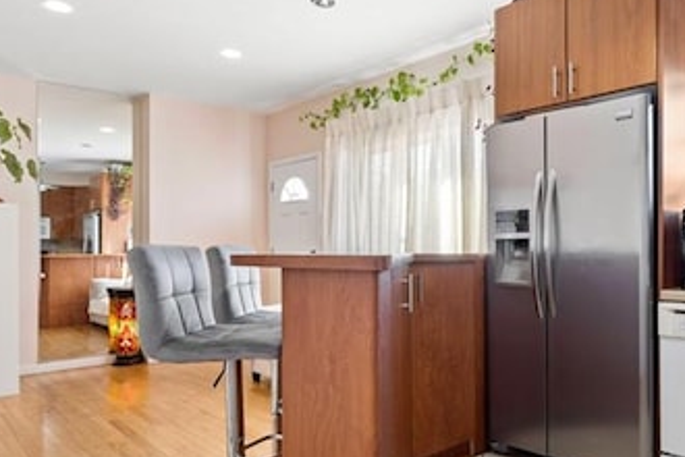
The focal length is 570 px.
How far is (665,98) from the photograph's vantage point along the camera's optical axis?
2.22 m

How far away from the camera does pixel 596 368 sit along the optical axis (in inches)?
91.5

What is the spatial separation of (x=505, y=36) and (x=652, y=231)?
1310mm

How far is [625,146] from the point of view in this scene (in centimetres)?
223

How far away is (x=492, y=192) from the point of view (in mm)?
2831

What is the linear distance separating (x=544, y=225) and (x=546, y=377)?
721 millimetres

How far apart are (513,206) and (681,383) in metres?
1.12

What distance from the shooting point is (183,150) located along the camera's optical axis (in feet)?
20.2

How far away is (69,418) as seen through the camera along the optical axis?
4.14m

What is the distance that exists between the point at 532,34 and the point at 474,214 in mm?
1321

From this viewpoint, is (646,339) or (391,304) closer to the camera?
(391,304)

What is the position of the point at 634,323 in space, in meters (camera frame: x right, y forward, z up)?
(1.24, 2.19, -0.40)

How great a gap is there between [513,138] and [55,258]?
24.8 ft

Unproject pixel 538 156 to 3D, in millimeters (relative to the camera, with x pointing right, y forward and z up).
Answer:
(940, 2578, 344)

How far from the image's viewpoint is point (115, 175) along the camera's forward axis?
34.5 ft

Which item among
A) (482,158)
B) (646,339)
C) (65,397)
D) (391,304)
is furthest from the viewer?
(65,397)

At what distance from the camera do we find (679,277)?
89.7 inches

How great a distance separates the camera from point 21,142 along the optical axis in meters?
5.59

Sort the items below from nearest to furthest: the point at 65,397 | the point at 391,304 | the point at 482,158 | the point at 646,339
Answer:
the point at 391,304 < the point at 646,339 < the point at 482,158 < the point at 65,397

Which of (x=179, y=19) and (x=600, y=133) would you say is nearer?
(x=600, y=133)

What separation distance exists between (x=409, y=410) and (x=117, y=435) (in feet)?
6.62

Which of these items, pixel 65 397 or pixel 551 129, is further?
pixel 65 397

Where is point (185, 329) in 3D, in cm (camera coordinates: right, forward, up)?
(-47, 193, -32)
